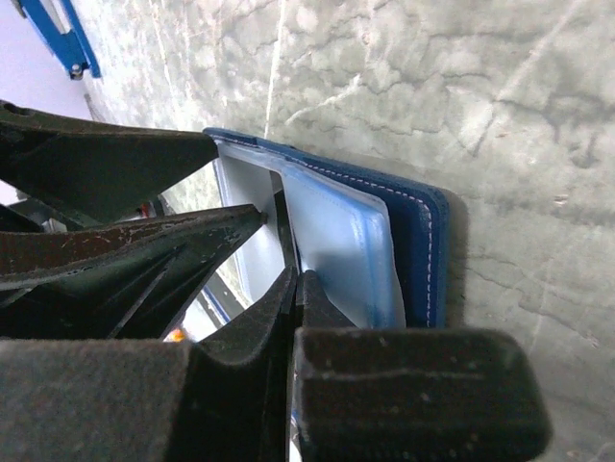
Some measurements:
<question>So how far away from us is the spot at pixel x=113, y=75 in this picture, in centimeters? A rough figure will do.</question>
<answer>39</answer>
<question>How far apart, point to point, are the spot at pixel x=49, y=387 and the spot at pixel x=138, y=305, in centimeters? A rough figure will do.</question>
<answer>13</answer>
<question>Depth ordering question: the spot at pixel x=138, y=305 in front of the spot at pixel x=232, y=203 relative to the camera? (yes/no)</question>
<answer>yes</answer>
